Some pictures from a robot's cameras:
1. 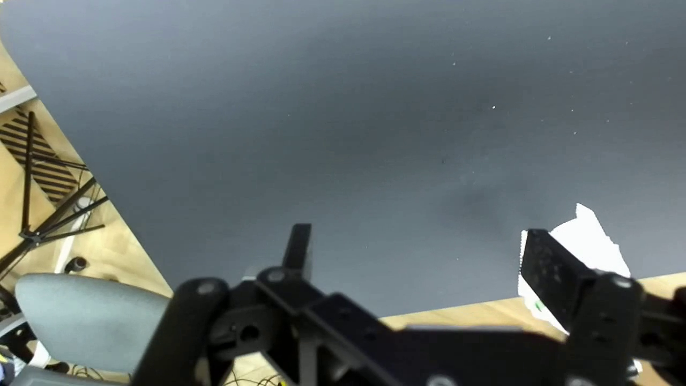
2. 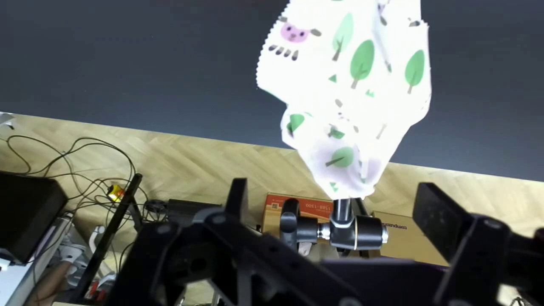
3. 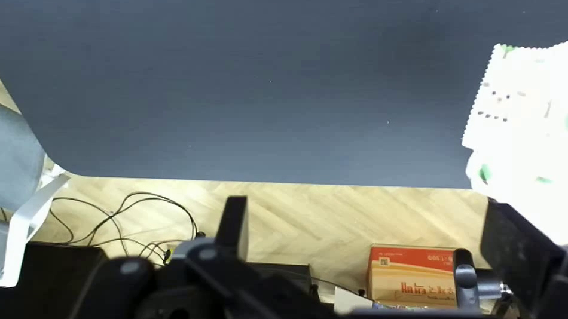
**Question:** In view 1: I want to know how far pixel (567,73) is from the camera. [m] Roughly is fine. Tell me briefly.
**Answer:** Roughly 0.53 m.

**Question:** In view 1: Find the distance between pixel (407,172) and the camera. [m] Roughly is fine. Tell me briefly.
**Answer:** About 0.62 m.

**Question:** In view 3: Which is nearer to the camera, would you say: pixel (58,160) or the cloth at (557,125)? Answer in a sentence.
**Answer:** It looks like the cloth at (557,125) is nearer.

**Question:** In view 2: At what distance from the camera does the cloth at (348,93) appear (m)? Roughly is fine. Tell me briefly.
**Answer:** Approximately 0.16 m.

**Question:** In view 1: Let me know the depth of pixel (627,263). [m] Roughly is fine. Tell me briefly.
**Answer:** About 0.71 m.

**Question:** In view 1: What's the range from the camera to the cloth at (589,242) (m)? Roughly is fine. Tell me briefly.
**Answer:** Somewhere near 0.37 m.

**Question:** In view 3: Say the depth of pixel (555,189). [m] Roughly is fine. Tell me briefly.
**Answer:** About 0.28 m.

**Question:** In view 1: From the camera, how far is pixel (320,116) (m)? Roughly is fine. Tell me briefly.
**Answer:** 0.57 m, roughly.

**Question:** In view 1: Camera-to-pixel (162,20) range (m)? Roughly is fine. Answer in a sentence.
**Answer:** It's about 0.51 m away.

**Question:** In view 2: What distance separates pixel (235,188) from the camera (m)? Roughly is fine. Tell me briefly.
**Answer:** About 0.14 m from the camera.

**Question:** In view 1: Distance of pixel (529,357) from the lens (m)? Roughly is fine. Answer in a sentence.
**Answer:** It's 0.09 m away.

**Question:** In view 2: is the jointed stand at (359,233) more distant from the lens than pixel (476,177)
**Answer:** no

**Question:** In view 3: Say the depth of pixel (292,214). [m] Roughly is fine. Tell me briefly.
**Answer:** Roughly 1.96 m.

